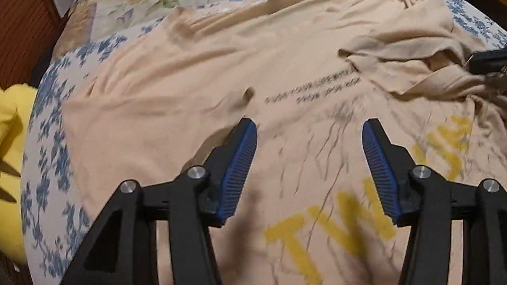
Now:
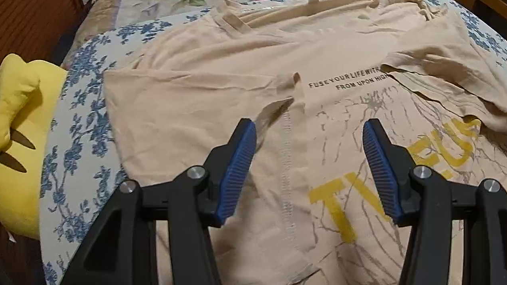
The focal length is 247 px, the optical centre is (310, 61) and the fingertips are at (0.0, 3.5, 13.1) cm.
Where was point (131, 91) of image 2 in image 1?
[85, 121]
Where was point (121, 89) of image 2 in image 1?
[76, 119]
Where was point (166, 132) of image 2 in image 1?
[118, 166]
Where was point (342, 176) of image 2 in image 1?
[304, 210]
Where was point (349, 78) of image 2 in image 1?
[313, 87]
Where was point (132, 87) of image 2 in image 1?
[86, 116]
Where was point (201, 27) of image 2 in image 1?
[153, 40]
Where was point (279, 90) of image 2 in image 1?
[230, 111]
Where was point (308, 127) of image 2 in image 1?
[263, 153]
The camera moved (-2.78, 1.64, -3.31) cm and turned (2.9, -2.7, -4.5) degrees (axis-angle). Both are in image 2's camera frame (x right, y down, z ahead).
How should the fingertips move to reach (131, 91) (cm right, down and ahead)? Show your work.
Same point in image 1: (85, 121)
Lens distortion: too large to triangulate
Depth by eye ≈ 17.6 cm
Right of the camera ≈ -16.1 cm
Down from the camera ≈ 2.7 cm
Offset = (right, down, depth) - fingertips = (-16.1, 2.7, 17.6) - (0.0, 3.5, 13.1) = (-16.1, -0.8, 4.5) cm
Is that point where the fingertips would close? no
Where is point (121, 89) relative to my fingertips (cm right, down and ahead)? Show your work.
Same point in image 1: (76, 119)
Lens distortion: too large to triangulate
Depth by eye ≈ 17.6 cm
Right of the camera ≈ -17.5 cm
Down from the camera ≈ 2.6 cm
Offset = (right, down, depth) - fingertips = (-17.5, 2.6, 17.6) - (0.0, 3.5, 13.1) = (-17.5, -0.9, 4.5) cm
Is that point where the fingertips would close? no
